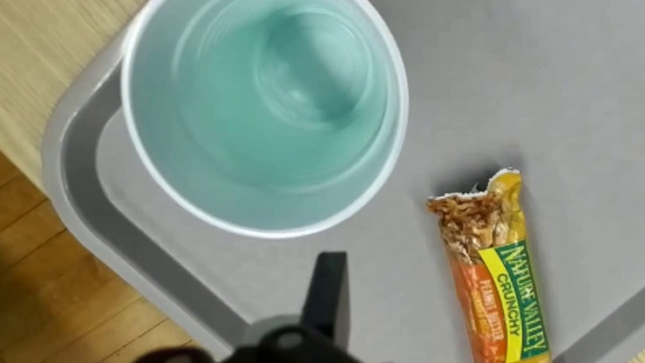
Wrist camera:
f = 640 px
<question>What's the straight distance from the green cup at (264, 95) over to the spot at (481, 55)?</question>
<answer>approx 4.4 inches</answer>
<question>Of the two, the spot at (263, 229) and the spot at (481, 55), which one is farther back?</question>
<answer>The spot at (481, 55), it's more distant.</answer>
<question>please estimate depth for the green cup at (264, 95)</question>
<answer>Maybe 12.9 inches.</answer>
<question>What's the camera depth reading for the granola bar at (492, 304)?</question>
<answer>It's about 12.4 inches away.</answer>
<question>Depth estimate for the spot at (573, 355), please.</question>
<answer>It's about 13.5 inches away.</answer>
